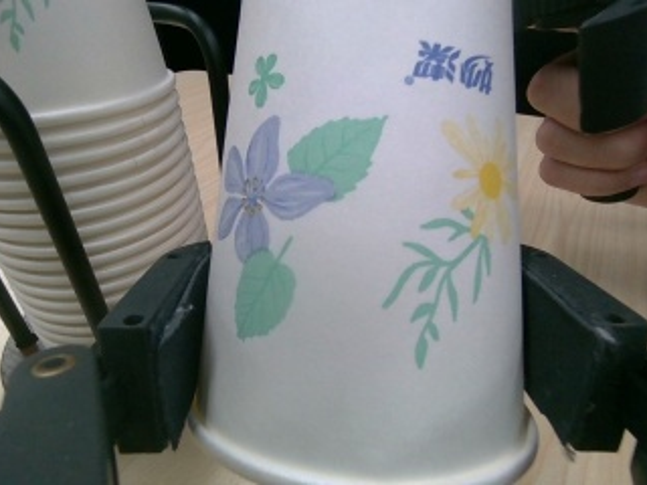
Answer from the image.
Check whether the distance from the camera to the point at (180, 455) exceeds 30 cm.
no
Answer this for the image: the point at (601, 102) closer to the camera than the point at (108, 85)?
yes
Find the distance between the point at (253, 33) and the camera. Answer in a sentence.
It's about 6.8 cm away.
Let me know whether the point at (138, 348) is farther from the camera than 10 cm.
no
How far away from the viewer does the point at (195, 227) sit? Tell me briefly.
Depth: 16.1 cm.
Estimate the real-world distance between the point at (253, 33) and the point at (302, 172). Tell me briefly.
Roughly 2.5 cm.
